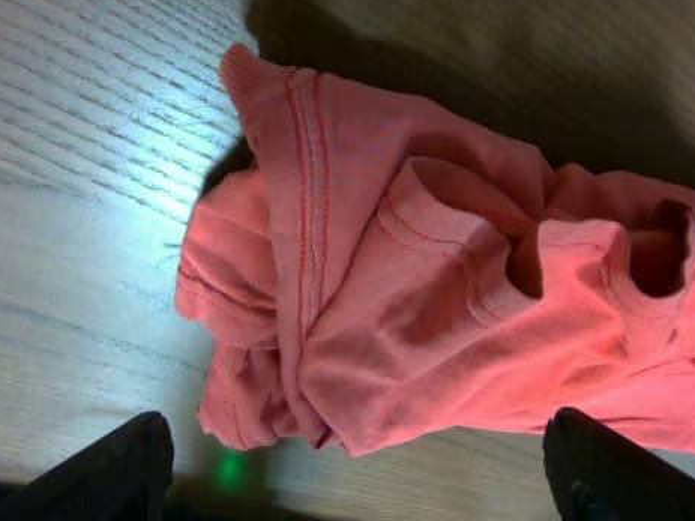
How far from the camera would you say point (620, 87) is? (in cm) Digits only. 17.7
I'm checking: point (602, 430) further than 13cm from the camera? no
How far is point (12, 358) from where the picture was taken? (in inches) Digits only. 8.8
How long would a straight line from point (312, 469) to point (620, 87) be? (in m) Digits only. 0.259
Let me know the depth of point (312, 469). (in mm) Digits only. 300
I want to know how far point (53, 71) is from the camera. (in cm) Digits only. 15.6
